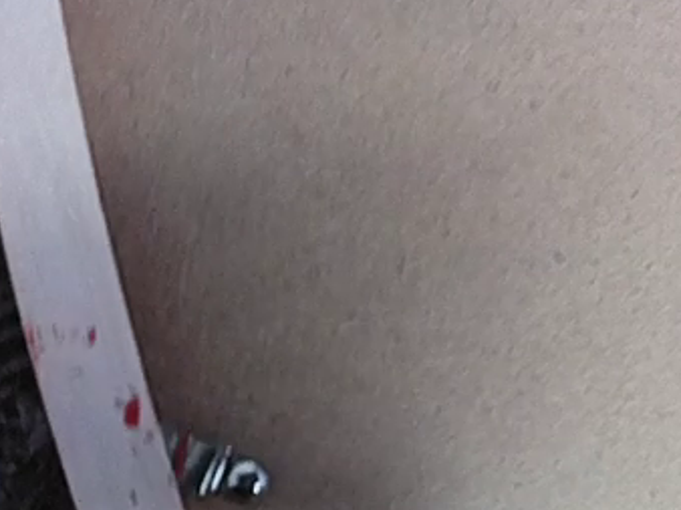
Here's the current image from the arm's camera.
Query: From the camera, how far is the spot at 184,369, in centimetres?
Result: Roughly 11.3cm from the viewpoint.
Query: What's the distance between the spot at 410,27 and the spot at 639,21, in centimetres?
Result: Close to 6.3cm.
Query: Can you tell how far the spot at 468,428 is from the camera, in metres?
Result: That's 0.127m.
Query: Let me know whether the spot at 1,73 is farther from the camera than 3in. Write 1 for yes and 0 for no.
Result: 1
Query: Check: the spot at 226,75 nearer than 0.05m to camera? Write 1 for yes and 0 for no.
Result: 0
